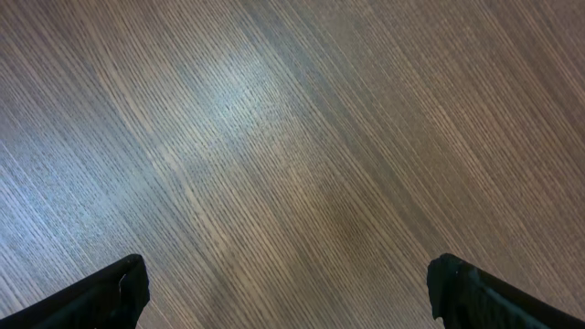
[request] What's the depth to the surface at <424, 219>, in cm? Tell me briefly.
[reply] The surface at <424, 219> has a depth from the camera of 20.9 cm.
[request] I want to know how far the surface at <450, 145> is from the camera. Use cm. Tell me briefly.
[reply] The camera sees the surface at <450, 145> at a depth of 21.1 cm.
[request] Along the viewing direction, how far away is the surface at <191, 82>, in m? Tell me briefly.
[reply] Measured from the camera, the surface at <191, 82> is 0.203 m away.
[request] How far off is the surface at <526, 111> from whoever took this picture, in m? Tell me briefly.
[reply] The surface at <526, 111> sits 0.214 m from the camera.
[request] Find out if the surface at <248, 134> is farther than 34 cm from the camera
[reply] No.
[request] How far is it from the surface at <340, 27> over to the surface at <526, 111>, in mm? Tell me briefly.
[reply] The estimated distance from the surface at <526, 111> to the surface at <340, 27> is 148 mm.
